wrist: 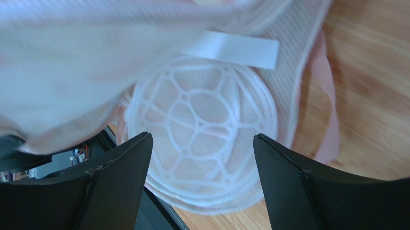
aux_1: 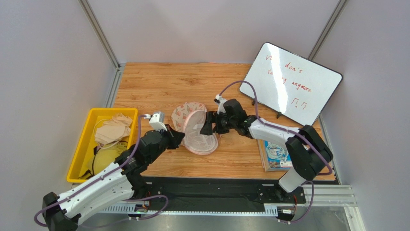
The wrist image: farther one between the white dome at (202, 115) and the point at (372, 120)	the white dome at (202, 115)
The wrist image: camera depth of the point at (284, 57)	17.7 cm
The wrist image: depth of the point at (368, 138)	15.2 cm
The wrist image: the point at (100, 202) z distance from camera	7.9 cm
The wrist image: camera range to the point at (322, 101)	16.7 cm
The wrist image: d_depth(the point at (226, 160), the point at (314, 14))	5.5 cm
